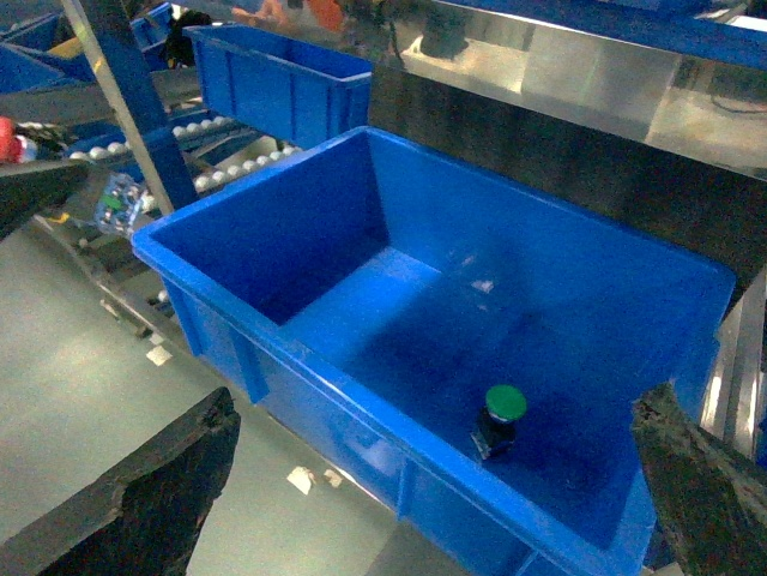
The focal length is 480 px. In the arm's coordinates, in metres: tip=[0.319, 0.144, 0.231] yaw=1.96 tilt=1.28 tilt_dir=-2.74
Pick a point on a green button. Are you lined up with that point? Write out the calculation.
Green button: at (507, 402)
Where the gripper would land if lowered straight down: below the image
Offset right in the image ~ 0.082 m
Offset up in the image ~ 0.178 m
Image right, in the arm's axes = (cos(yaw), sin(yaw)) = (cos(1.96), sin(1.96)) = (-0.379, 0.925)
Image up, in the arm's axes = (-sin(yaw), cos(yaw)) = (-0.925, -0.379)
Move = offset right * image right + offset up * image up = 0.082 * (-0.379, 0.925) + 0.178 * (-0.925, -0.379) = (-0.196, 0.008) m
New position = tip + move = (0.319, 0.144) + (-0.196, 0.008) = (0.123, 0.152) m
Length of the move = sqrt((-0.196)**2 + 0.008**2) = 0.196 m
Lined up (within 0.02 m)? 0.196 >= 0.02, so no
